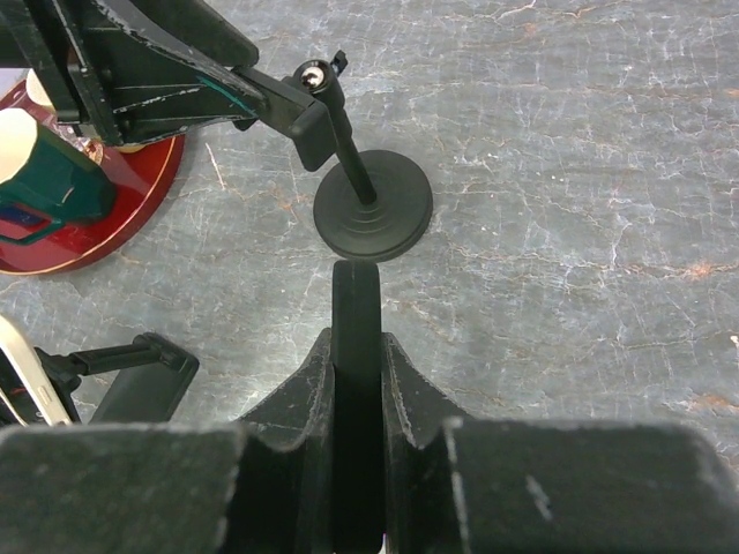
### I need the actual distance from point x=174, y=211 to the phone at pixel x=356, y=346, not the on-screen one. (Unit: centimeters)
Approximately 44 cm.

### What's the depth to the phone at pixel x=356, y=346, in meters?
Approximately 0.11 m.

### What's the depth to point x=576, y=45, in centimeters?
Approximately 44 cm.

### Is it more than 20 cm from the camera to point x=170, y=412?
Yep.

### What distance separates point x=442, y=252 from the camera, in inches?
Approximately 16 in.

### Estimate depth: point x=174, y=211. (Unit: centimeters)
Approximately 48 cm.

